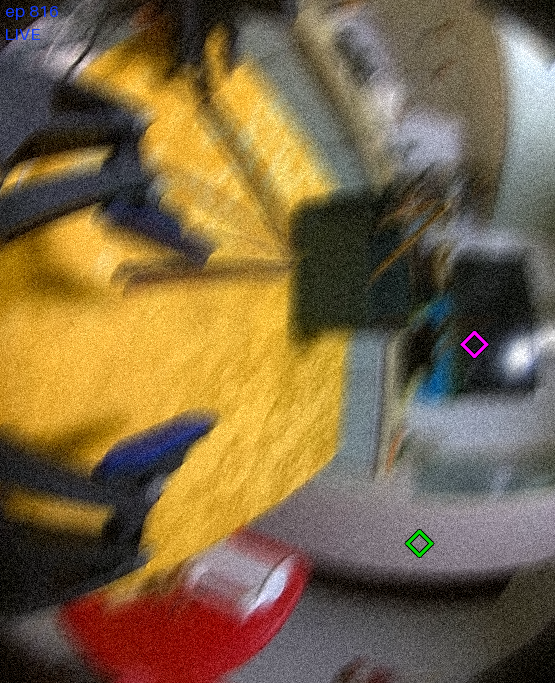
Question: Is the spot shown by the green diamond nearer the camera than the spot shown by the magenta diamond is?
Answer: yes

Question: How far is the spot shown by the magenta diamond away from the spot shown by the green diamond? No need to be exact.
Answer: about 1.07 meters

